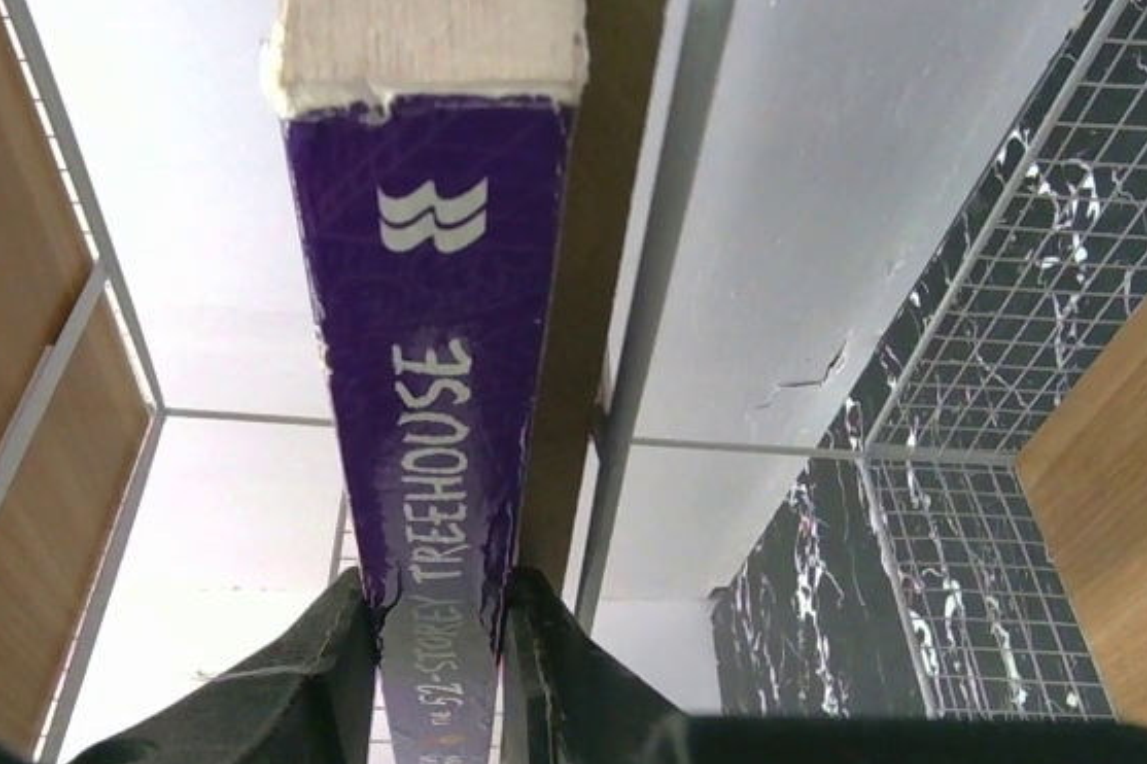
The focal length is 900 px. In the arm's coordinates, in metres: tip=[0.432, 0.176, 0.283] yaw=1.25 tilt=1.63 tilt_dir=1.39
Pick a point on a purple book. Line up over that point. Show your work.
Purple book: pixel (427, 91)
Going straight down, the gripper lands at: (438, 588)
Gap right in the picture: about -0.010 m
Gap up in the picture: about -0.099 m (measured parallel to the ground, though from here the point appears above the landing spot)
Picture right, in the arm's axes = (cos(yaw), sin(yaw)) = (cos(1.25), sin(1.25)) = (0.315, 0.949)
Picture up, in the arm's axes = (-sin(yaw), cos(yaw)) = (-0.949, 0.315)
Move = gap right * picture right + gap up * picture up = -0.010 * (0.315, 0.949) + (-0.099) * (-0.949, 0.315) = (0.091, -0.041) m
New position = tip + move = (0.432, 0.176) + (0.091, -0.041) = (0.523, 0.135) m
Distance to move = sqrt(0.091^2 + (-0.041)^2) = 0.100 m
Already lined up (within 0.02 m)? 0.100 >= 0.02, so no
